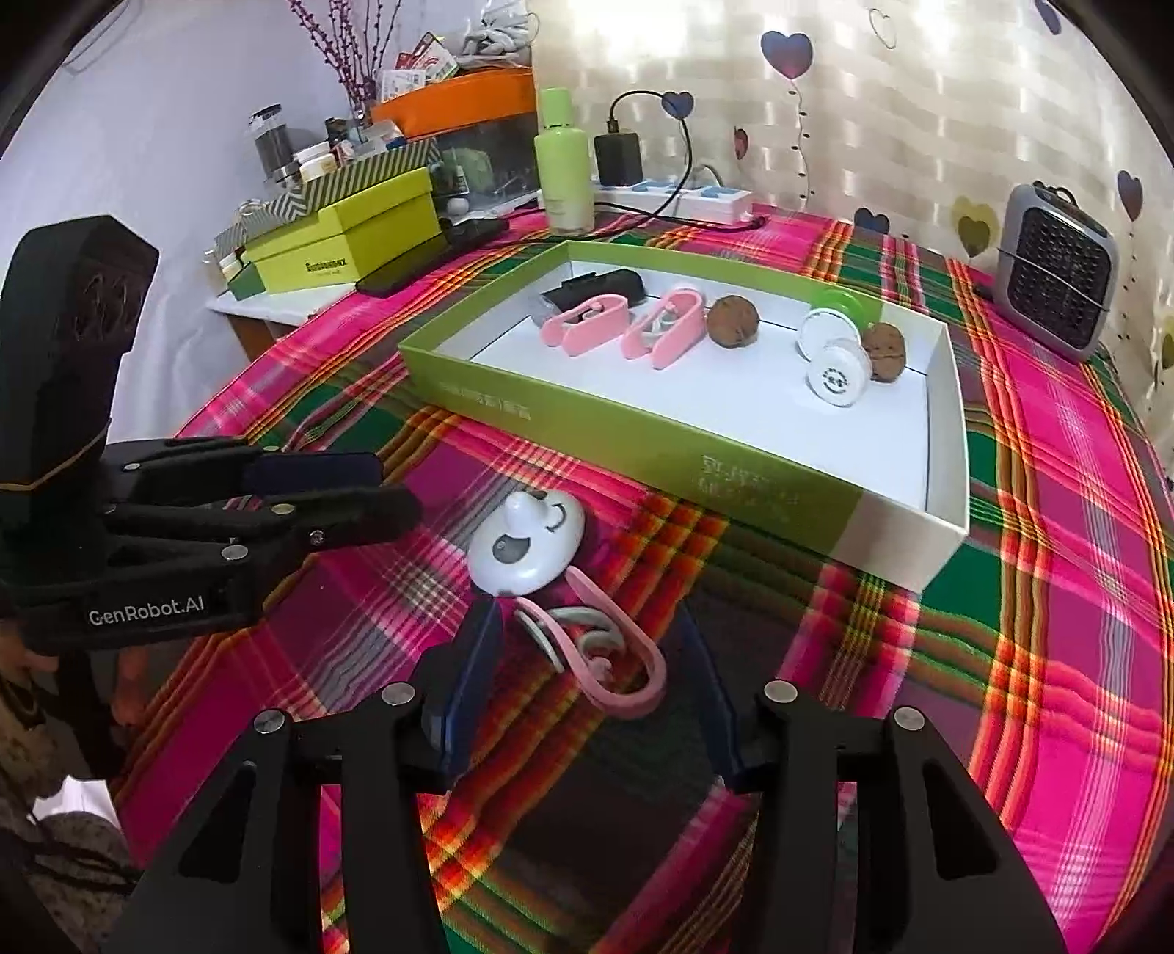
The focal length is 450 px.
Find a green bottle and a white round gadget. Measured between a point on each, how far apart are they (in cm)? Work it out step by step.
Green bottle: at (560, 147), depth ≈ 31.6 cm
White round gadget: at (527, 541), depth ≈ 13.3 cm
Offset across the image ≈ 32.2 cm
Depth offset = 31.6 − 13.3 = 18.3 cm
Distance = √(offset across the image² + depth offset²) = √(32.2² + 18.3²) = 37.0 cm
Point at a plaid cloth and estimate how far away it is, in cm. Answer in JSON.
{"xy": [585, 833], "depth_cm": 9.3}
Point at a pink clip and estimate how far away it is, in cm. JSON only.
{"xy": [601, 319], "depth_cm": 22.4}
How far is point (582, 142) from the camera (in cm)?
32.1
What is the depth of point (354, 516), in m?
0.12
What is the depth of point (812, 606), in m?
0.12
